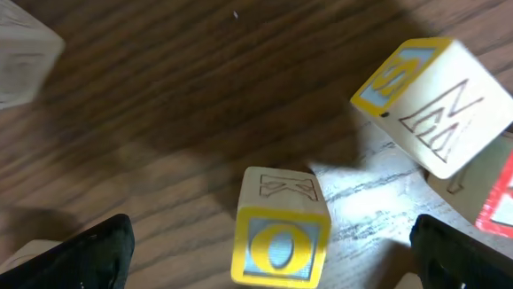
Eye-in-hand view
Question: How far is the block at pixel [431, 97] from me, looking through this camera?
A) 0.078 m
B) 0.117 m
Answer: A

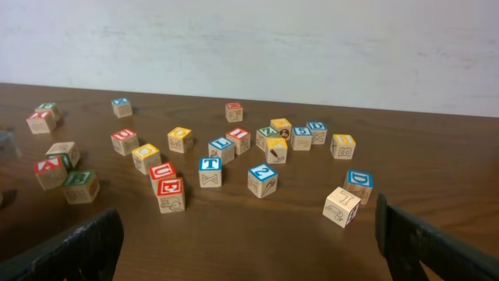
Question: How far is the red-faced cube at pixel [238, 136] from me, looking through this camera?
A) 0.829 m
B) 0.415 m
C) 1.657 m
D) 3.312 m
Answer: B

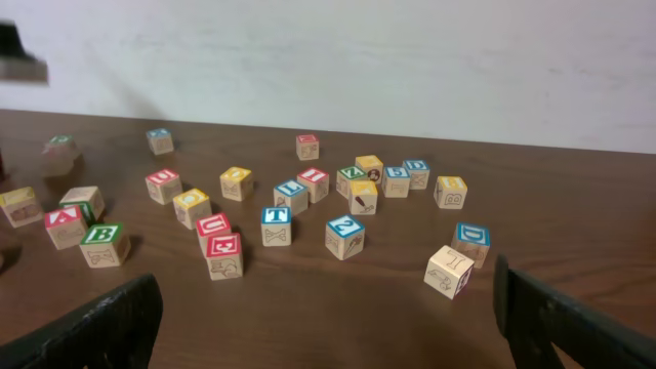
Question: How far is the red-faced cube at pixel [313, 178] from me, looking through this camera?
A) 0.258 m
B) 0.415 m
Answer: B

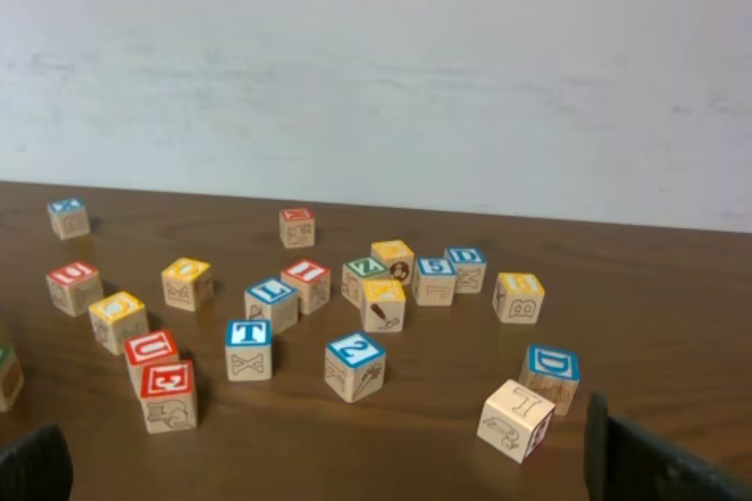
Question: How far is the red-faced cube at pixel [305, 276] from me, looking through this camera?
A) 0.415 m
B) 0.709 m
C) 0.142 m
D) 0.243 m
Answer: A

